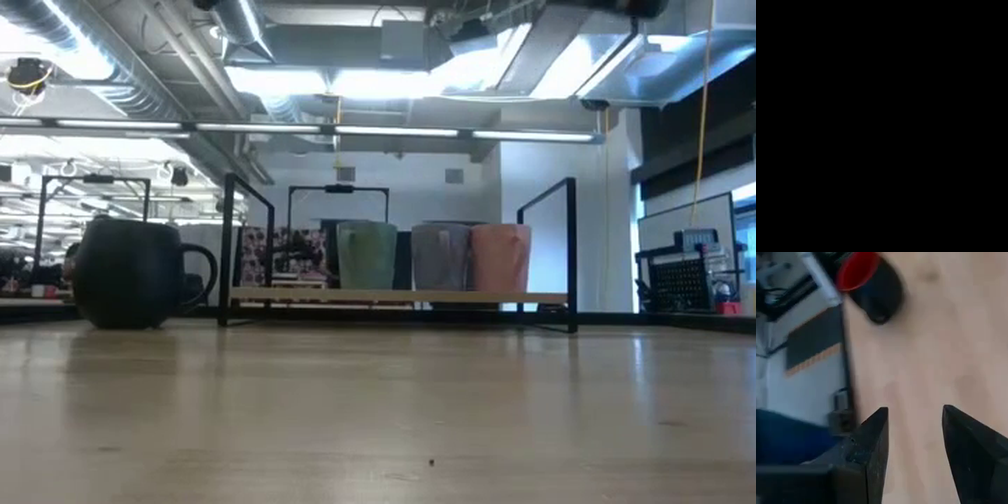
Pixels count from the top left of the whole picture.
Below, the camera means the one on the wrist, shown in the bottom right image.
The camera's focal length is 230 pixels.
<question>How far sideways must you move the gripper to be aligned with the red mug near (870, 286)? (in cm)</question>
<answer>left by 5.3 centimetres</answer>
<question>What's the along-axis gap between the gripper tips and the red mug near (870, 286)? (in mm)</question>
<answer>312 millimetres</answer>
